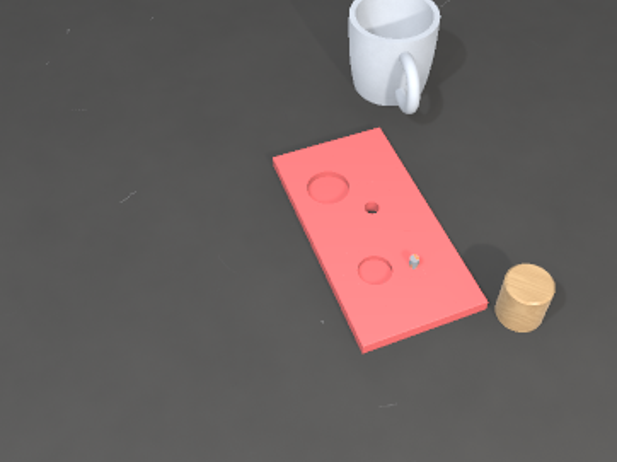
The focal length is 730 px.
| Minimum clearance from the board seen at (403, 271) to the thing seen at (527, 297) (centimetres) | 0.6 |
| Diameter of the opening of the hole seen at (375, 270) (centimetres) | 2.4 |
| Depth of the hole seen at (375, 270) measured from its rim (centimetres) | 0.5 |
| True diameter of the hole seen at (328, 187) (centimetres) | 3.2 |
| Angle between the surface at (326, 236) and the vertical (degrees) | 90 |
